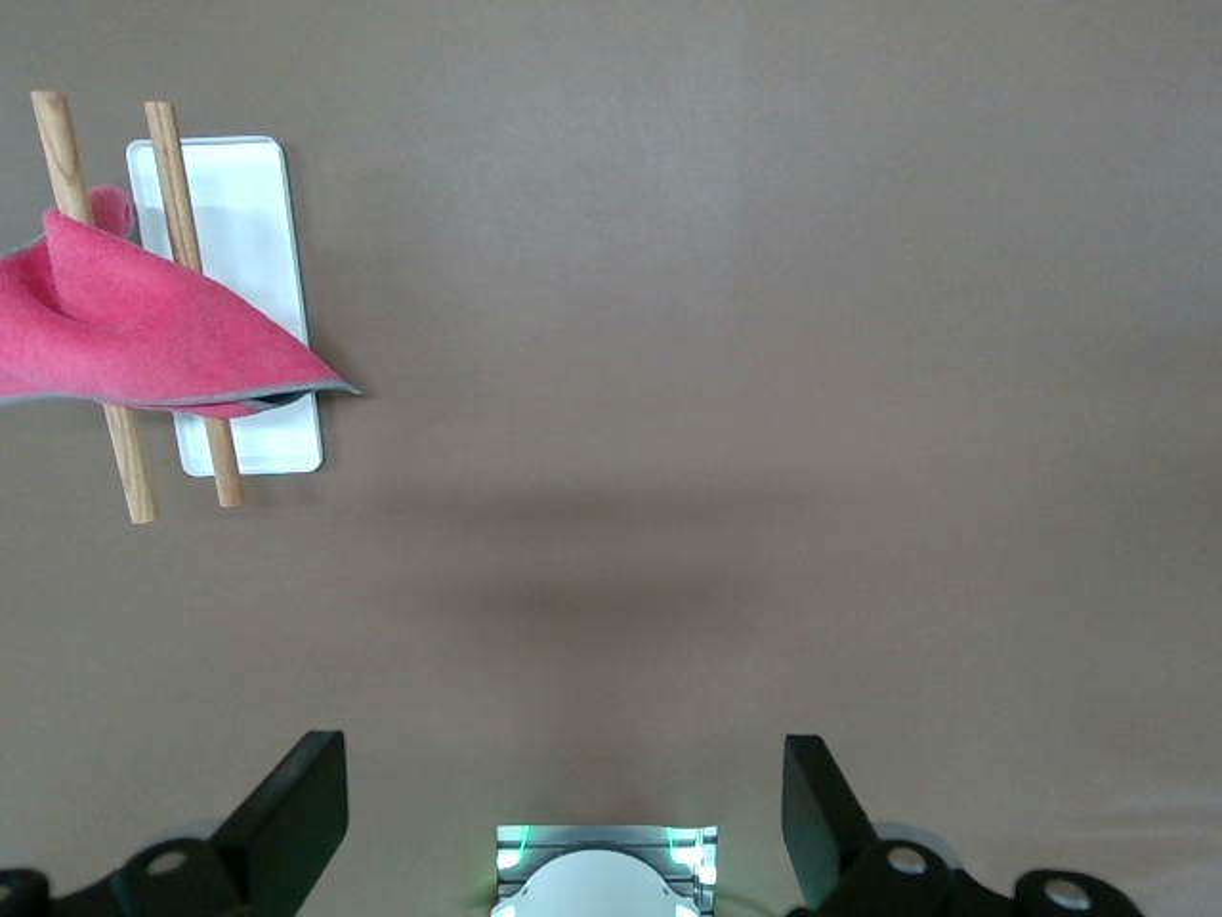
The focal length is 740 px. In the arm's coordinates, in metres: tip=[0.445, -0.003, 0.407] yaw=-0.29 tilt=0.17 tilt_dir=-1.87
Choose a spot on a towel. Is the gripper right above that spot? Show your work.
Towel: pixel (107, 323)
Where the gripper would land: (602, 409)
Error right in the picture ≈ -0.265 m
Error up in the picture ≈ 0.081 m
Picture right, in the arm's axes = (cos(yaw), sin(yaw)) = (cos(-0.29), sin(-0.29)) = (0.958, -0.286)
Picture up, in the arm's axes = (-sin(yaw), cos(yaw)) = (0.286, 0.958)
Move = error right × picture right + error up × picture up = -0.265 × (0.958, -0.286) + 0.081 × (0.286, 0.958) = (-0.231, 0.153) m
New position = tip + move = (0.445, -0.003) + (-0.231, 0.153) = (0.214, 0.150) m
Distance to move = √((-0.231)² + 0.153²) = 0.277 m
Lined up (within 0.02 m)? 0.277 ≥ 0.02, so no
